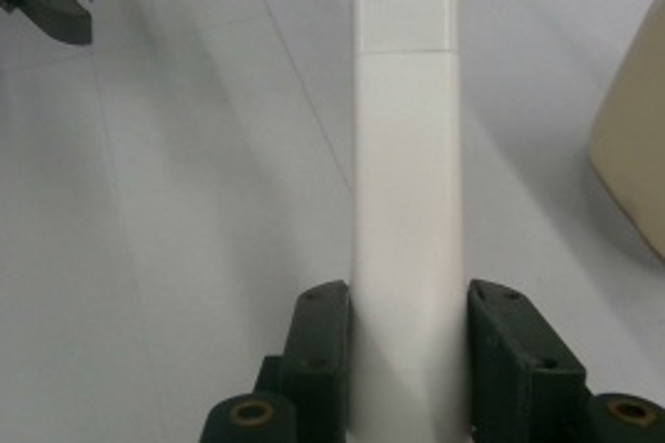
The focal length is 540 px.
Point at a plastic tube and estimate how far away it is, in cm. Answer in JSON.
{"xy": [406, 248], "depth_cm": 8.2}
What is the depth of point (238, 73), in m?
0.259
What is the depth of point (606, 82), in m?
0.256
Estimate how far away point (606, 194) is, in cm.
22.3
